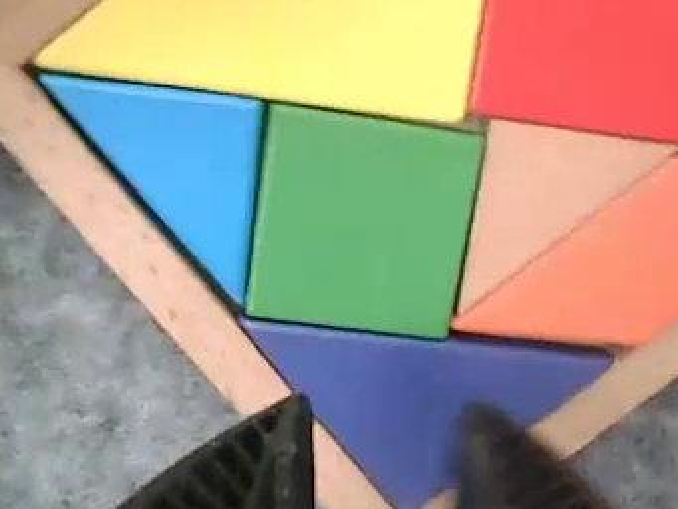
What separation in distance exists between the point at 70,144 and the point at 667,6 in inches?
3.90

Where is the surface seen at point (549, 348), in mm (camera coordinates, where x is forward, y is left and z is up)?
(160, -38, -17)

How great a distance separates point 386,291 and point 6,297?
0.216ft

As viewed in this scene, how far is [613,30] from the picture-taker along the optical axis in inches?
5.82

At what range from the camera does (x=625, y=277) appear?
0.16 meters

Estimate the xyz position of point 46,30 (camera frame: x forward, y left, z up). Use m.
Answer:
(0.141, 0.045, 0.034)

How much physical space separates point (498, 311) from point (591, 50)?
46mm

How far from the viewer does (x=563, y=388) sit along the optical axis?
0.16 metres

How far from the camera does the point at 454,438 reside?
0.16 metres

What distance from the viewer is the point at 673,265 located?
15.8 centimetres

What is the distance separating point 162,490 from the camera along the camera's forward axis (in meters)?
0.10

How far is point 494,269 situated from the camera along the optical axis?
0.15 metres

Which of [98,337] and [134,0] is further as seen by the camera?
[98,337]

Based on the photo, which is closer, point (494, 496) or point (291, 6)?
point (494, 496)

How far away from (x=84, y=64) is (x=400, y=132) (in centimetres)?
5.1

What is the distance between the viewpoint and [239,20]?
0.14 meters

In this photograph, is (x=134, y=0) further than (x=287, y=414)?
Yes
